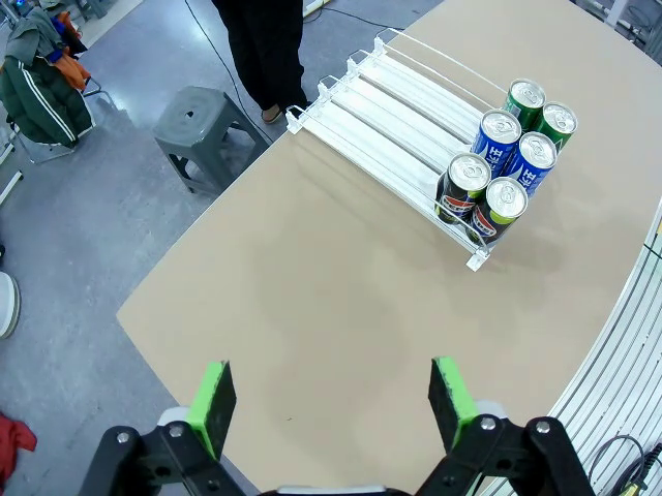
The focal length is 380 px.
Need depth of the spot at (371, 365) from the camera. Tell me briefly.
The estimated depth of the spot at (371, 365) from the camera is 48.1 centimetres.
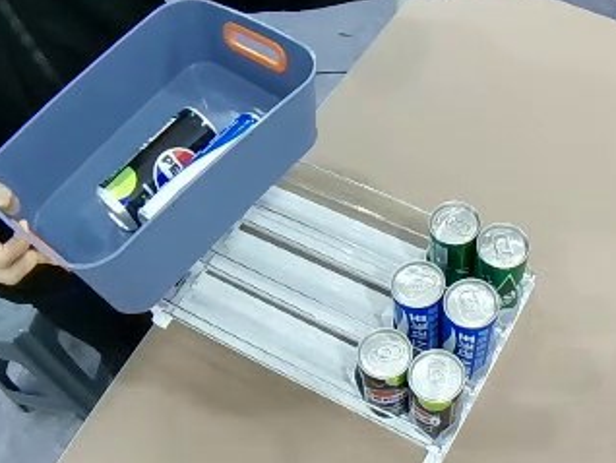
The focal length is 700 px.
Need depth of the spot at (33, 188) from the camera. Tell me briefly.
The estimated depth of the spot at (33, 188) from the camera is 64.5 centimetres.
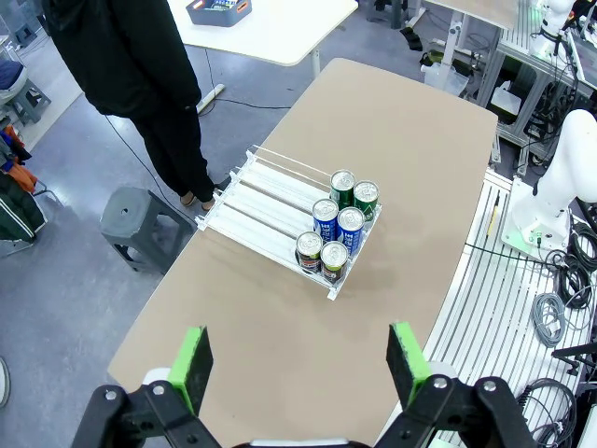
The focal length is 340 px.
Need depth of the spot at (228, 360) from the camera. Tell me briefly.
The estimated depth of the spot at (228, 360) from the camera is 66.5 centimetres.
